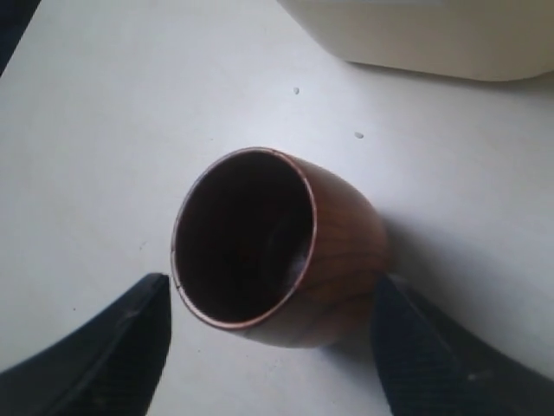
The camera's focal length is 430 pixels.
Q: sideways move needed to align with the wooden cup?
A: Centering the tool tip on the wooden cup calls for a sideways translation of 4 mm to the right.
Q: How far ahead of your fingertips is the wooden cup, counting only the way the gripper faces?
A: In the pointing direction, the distance still to close between the jaws and the wooden cup is 90 mm.
